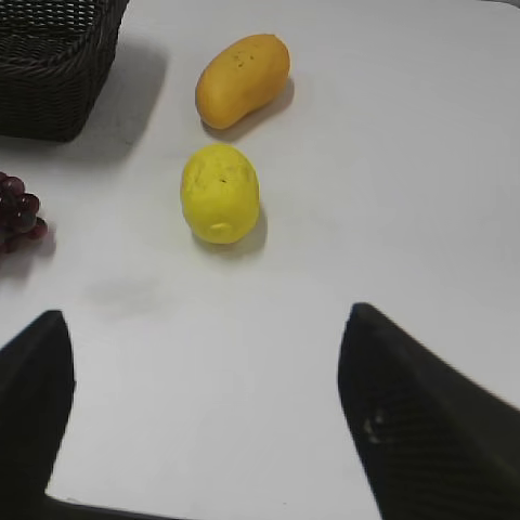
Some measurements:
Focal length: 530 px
Verify: TCP axis passes within 2 centimetres of the lemon at <220, 194>.
(A) Yes
(B) No

(B)

